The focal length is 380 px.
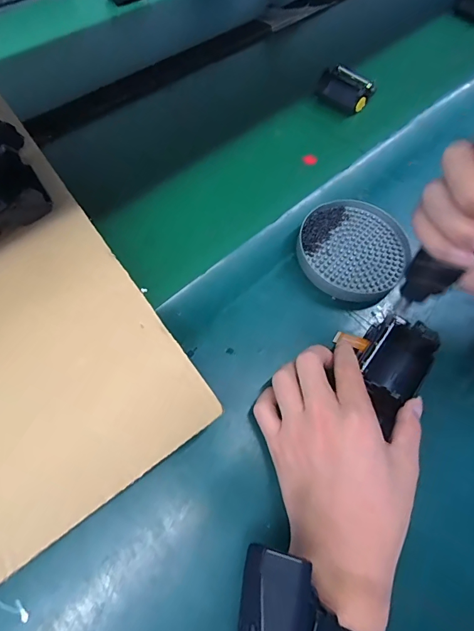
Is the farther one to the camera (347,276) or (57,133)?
(57,133)

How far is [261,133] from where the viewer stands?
487mm

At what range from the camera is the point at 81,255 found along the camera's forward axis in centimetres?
33.6

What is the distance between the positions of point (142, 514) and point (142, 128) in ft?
1.417

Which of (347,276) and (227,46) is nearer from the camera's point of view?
(347,276)

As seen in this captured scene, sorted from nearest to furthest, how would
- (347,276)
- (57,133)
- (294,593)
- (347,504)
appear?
(294,593) < (347,504) < (347,276) < (57,133)

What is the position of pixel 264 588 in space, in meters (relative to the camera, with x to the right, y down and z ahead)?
(0.014, 0.141, 0.217)

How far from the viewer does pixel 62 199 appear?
0.356m

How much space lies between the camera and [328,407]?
0.287m

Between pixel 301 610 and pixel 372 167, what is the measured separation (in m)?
0.422

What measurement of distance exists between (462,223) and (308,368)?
14.8 cm

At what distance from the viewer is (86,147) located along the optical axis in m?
0.455

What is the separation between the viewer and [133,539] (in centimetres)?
29.5

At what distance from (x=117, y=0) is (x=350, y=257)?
643 mm

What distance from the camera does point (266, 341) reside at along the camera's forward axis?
367mm

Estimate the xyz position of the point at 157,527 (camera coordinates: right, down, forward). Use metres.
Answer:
(-0.059, 0.154, 0.298)

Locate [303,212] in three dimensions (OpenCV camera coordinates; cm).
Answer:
(7.2, -11.5, 40.7)

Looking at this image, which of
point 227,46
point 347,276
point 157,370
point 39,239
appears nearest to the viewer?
point 157,370

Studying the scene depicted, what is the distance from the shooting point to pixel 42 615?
27.5 centimetres

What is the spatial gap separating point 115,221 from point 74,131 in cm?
14.8

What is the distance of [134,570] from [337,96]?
0.580 metres

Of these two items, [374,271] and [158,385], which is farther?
[374,271]

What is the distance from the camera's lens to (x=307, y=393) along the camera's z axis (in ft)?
0.980
